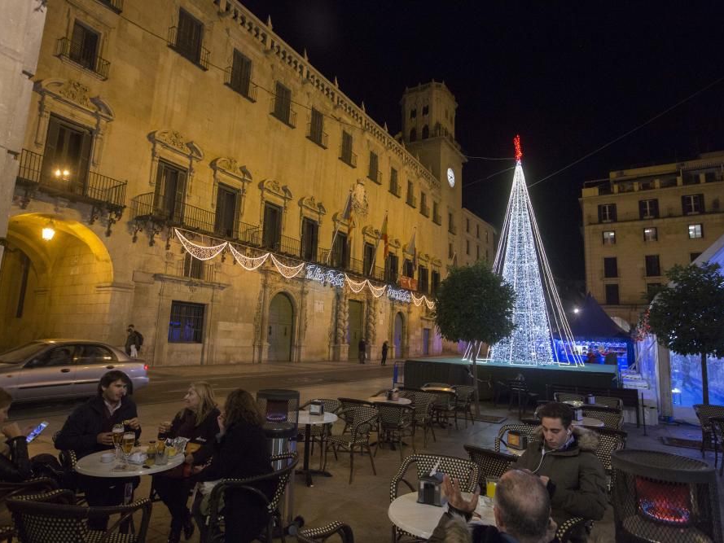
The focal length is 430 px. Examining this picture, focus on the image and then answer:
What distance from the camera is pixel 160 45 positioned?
17.5 meters

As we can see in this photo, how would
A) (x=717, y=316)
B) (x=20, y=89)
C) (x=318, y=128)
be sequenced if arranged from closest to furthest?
(x=20, y=89)
(x=717, y=316)
(x=318, y=128)

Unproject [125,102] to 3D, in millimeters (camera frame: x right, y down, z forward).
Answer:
(-8923, -6382, 16268)

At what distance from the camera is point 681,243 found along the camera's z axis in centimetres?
3618

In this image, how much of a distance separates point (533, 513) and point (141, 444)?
13.6 feet

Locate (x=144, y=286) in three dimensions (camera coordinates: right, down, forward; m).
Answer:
(-8.19, 0.58, 16.28)

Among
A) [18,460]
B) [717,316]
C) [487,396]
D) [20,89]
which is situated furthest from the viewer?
[487,396]

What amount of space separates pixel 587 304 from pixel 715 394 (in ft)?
23.0

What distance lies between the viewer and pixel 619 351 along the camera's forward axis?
74.9 ft

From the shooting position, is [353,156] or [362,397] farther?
[353,156]

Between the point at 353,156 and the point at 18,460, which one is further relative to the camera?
the point at 353,156

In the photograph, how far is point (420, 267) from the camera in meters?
37.1

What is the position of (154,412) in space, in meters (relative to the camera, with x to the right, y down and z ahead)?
(-4.12, 2.80, 8.57)

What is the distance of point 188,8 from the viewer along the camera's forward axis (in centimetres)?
1869

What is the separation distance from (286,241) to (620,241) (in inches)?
1227

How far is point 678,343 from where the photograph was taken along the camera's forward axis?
9.04 meters

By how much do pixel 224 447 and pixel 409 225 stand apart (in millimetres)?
33153

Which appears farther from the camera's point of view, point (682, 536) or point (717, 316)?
point (717, 316)

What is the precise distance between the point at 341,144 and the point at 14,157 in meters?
26.9

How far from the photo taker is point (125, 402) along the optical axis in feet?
14.1

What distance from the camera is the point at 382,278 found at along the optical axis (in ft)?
102

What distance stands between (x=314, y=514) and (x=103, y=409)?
2286 mm

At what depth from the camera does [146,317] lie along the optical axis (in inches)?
640
